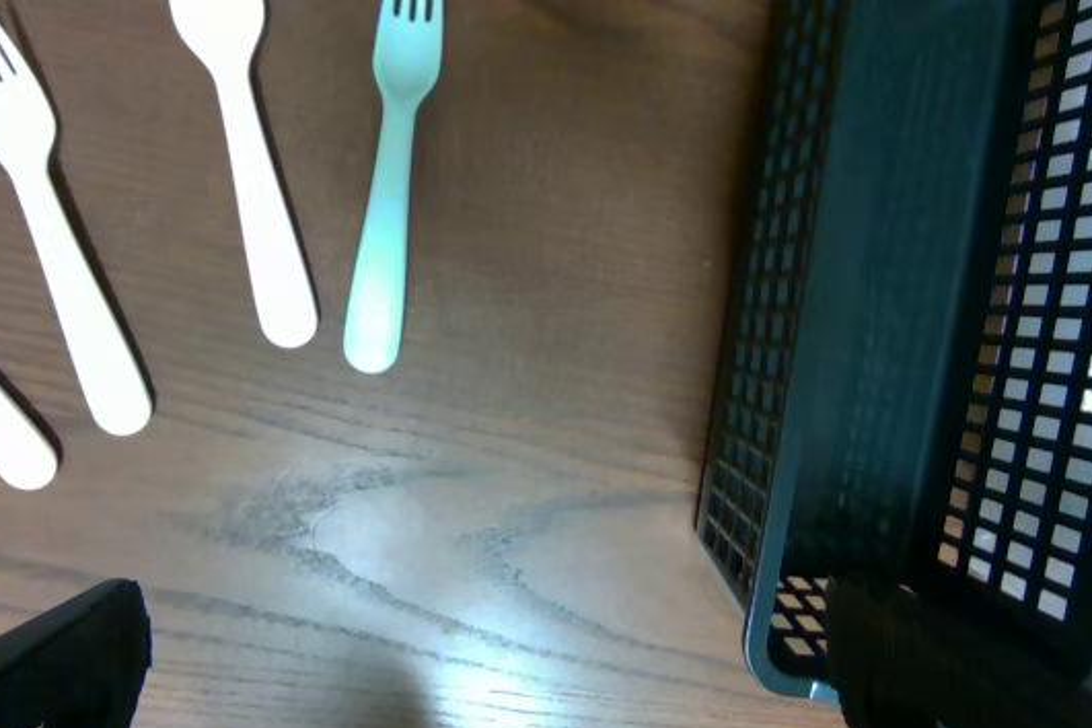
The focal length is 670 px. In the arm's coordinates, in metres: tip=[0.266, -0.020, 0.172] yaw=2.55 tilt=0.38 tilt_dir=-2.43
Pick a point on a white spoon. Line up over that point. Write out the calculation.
White spoon: at (5, 434)
Spot straight below the gripper: (457, 413)
Gap right in the image ≈ -0.177 m
Gap up in the image ≈ -0.007 m
Image right, in the arm's axes = (cos(yaw), sin(yaw)) = (cos(2.55), sin(2.55)) = (-0.830, 0.558)
Image up, in the arm's axes = (-sin(yaw), cos(yaw)) = (-0.558, -0.830)
Move = gap right * image right + gap up * image up = -0.177 * (-0.830, 0.558) + (-0.007) * (-0.558, -0.830) = (0.151, -0.093) m
New position = tip + move = (0.266, -0.020) + (0.151, -0.093) = (0.417, -0.113) m
Length of the move = sqrt(0.151^2 + (-0.093)^2) = 0.177 m
Already lined up (within 0.02 m)? 0.177 >= 0.02, so no
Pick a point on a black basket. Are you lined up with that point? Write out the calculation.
Black basket: at (934, 449)
Spot straight below the gripper: (457, 413)
Gap right in the image ≈ 0.210 m
Gap up in the image ≈ -0.015 m
Image right, in the arm's axes = (cos(yaw), sin(yaw)) = (cos(2.55), sin(2.55)) = (-0.830, 0.558)
Image up, in the arm's axes = (-sin(yaw), cos(yaw)) = (-0.558, -0.830)
Move = gap right * image right + gap up * image up = 0.210 * (-0.830, 0.558) + (-0.015) * (-0.558, -0.830) = (-0.166, 0.130) m
New position = tip + move = (0.266, -0.020) + (-0.166, 0.130) = (0.100, 0.110) m
Length of the move = sqrt((-0.166)^2 + 0.130^2) = 0.211 m
Lined up (within 0.02 m)? 0.211 >= 0.02, so no
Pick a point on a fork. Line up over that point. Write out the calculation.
Fork: at (5, 95)
Spot straight below the gripper: (457, 413)
Gap right in the image ≈ -0.168 m
Gap up in the image ≈ 0.121 m
Image right, in the arm's axes = (cos(yaw), sin(yaw)) = (cos(2.55), sin(2.55)) = (-0.830, 0.558)
Image up, in the arm's axes = (-sin(yaw), cos(yaw)) = (-0.558, -0.830)
Move = gap right * image right + gap up * image up = -0.168 * (-0.830, 0.558) + 0.121 * (-0.558, -0.830) = (0.072, -0.194) m
New position = tip + move = (0.266, -0.020) + (0.072, -0.194) = (0.338, -0.214) m
Length of the move = sqrt(0.072^2 + (-0.194)^2) = 0.207 m
Already lined up (within 0.02 m)? 0.207 >= 0.02, so no
